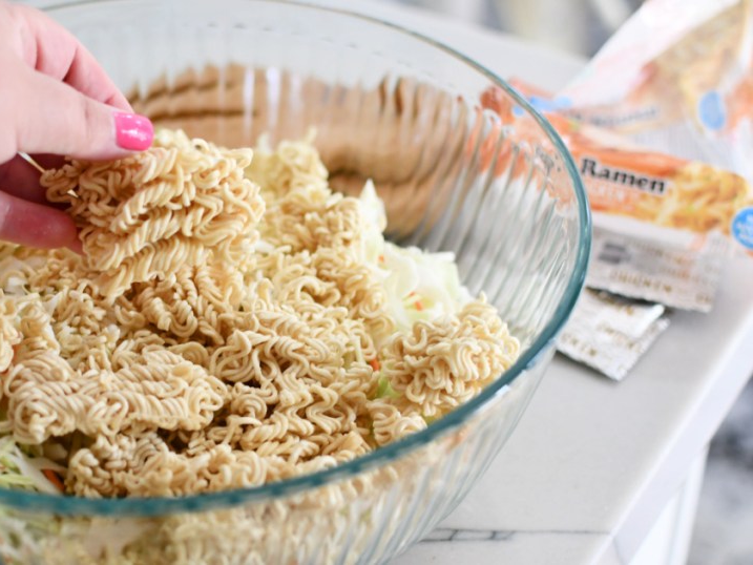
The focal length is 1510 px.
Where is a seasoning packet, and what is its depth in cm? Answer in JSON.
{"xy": [611, 332], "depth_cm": 59.0}
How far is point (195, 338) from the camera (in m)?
0.503
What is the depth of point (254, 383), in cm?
48.8
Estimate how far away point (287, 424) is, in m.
0.463
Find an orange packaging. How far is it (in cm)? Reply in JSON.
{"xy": [649, 211], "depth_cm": 61.8}
